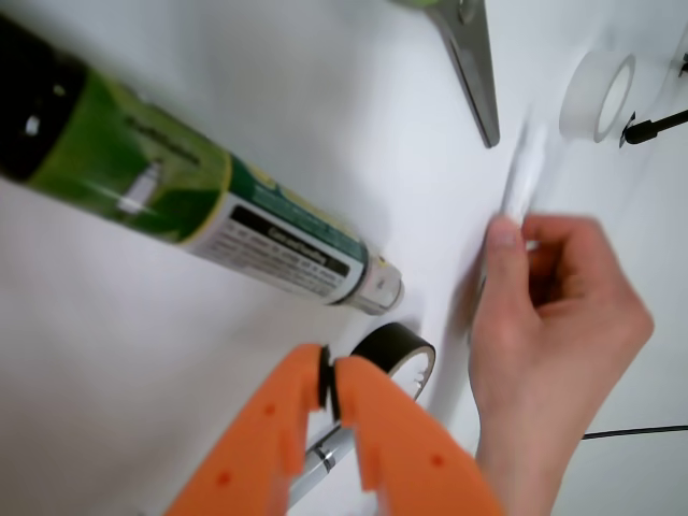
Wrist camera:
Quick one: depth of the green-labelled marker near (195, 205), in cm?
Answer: About 5.7 centimetres.
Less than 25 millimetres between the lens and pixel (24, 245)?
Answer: No.
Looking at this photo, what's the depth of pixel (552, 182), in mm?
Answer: About 234 millimetres.
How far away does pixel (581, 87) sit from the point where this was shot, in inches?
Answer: Maybe 7.2 inches.
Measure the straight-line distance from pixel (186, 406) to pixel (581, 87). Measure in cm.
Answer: roughly 22.0 centimetres
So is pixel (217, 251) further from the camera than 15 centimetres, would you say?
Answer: No.
